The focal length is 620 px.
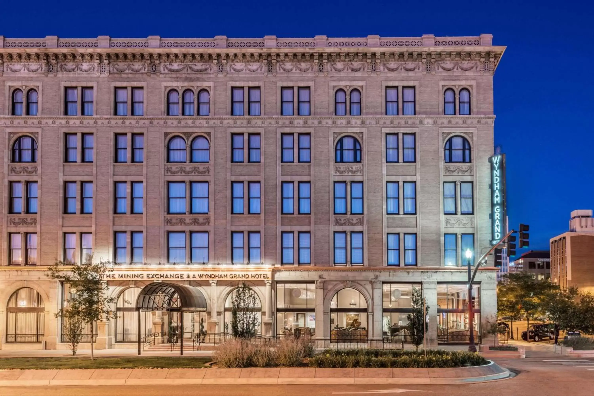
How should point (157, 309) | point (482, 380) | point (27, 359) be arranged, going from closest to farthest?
1. point (482, 380)
2. point (27, 359)
3. point (157, 309)

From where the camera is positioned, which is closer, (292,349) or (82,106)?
(292,349)

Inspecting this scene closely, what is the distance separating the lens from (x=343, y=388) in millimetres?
24281

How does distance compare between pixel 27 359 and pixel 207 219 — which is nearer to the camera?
pixel 27 359

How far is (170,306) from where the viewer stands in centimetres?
4156

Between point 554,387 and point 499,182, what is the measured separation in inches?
827

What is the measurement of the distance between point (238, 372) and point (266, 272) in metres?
17.4

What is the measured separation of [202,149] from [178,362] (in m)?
19.7

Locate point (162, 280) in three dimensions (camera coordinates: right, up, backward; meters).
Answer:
(-9.36, -5.73, -43.38)

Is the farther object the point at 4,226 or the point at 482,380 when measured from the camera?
the point at 4,226

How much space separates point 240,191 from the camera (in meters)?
45.1

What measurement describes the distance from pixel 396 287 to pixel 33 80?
3017 centimetres

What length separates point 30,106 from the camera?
45438mm

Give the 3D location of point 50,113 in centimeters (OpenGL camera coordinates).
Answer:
(-1780, 615, -4503)

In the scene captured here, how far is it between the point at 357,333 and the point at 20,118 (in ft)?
93.7

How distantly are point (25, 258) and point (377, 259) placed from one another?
25.2 meters

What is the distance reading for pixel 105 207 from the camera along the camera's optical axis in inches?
1756

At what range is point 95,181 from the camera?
44688 millimetres

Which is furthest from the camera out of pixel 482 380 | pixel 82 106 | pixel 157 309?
pixel 82 106

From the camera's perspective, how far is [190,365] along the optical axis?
27844mm

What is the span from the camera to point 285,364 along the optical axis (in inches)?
1061

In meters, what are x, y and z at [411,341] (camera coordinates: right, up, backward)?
(7.39, -9.24, -40.09)

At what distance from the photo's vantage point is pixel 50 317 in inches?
1702
